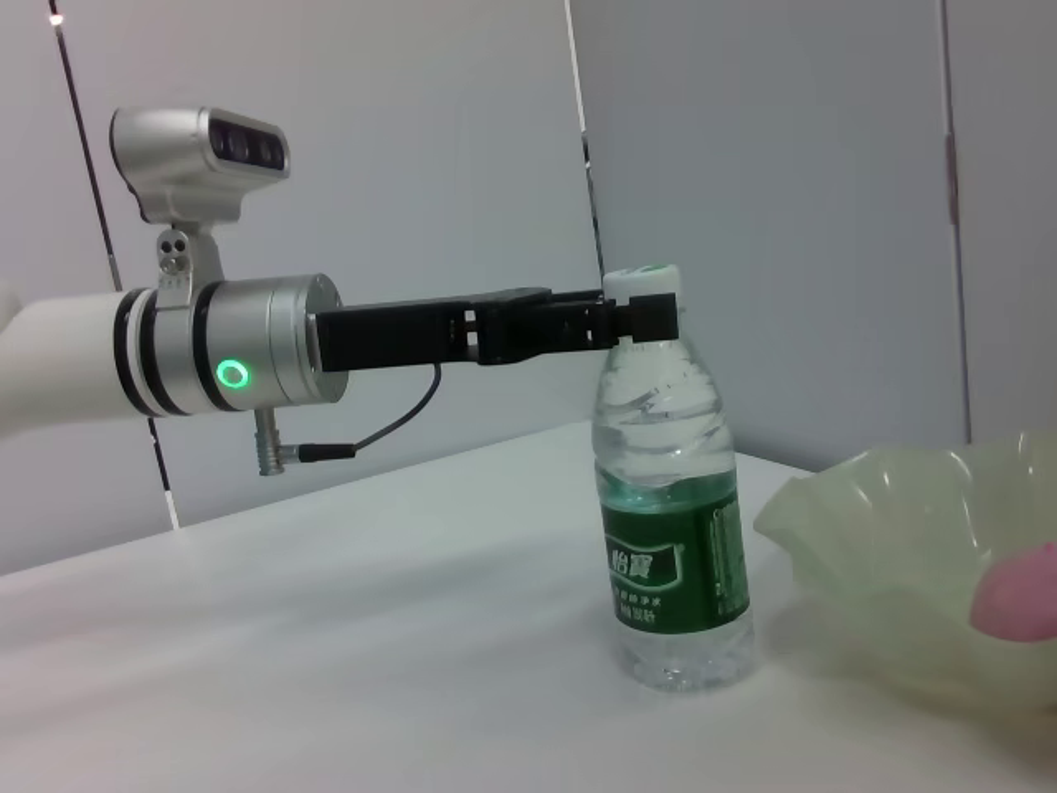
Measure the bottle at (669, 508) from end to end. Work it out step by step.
True size ≈ 14.7 cm
Edge pixels: (652, 342), (689, 689)
Size in pixels = √((689 - 652)² + (689 - 342)²) = 349 px
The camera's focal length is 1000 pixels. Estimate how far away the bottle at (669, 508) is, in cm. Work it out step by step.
Distance = focal length · true size / size in pixels = 1000 · 14.7 / 349 = 42.1 cm
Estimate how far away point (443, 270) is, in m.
0.852
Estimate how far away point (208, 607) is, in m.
0.608
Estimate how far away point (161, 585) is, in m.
0.655
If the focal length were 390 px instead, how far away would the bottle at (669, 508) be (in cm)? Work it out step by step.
Distance = focal length · true size / size in pixels = 390 · 14.7 / 349 = 16.4 cm
